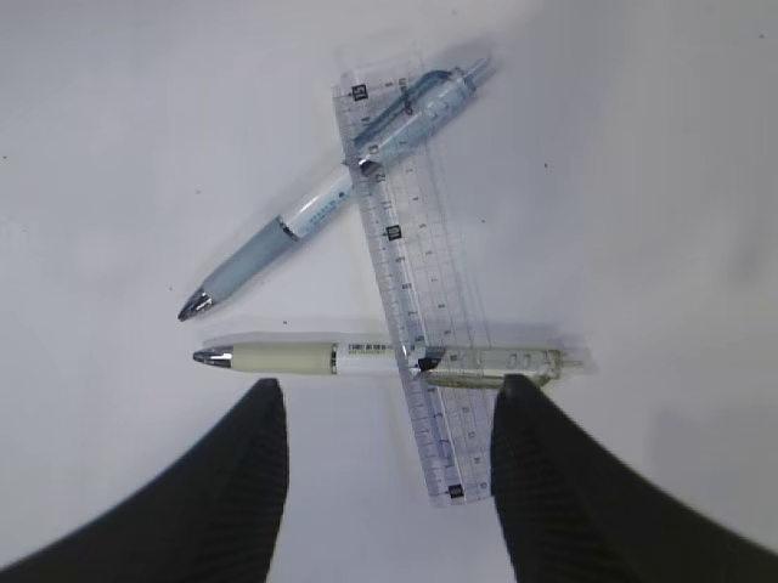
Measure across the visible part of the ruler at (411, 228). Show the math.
Physical span: about 17.1 cm
Opposite edges: (386, 64), (455, 503)
Span in pixels = sqrt((455 - 386)^2 + (503 - 64)^2) = 444 px
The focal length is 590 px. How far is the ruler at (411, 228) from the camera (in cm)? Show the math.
Distance = focal length * physical span / span in pixels = 590 * 17.1 / 444 = 22.7 cm
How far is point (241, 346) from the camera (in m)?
0.228
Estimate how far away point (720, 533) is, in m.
0.068
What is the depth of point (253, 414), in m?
0.099
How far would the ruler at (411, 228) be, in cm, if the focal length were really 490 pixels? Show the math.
Distance = focal length * physical span / span in pixels = 490 * 17.1 / 444 = 18.9 cm
